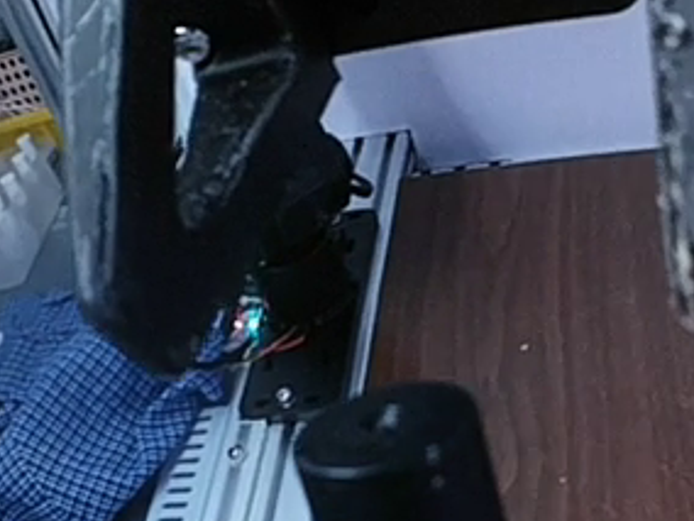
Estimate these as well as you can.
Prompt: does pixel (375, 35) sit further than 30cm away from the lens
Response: no

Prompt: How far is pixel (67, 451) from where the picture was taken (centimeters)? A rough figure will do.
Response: approximately 49cm

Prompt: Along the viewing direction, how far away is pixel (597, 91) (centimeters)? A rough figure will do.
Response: approximately 66cm

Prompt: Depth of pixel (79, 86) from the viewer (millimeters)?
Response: approximately 75mm

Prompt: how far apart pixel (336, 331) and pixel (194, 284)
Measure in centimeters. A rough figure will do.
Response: approximately 47cm

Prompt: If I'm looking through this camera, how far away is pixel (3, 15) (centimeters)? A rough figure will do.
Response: approximately 68cm

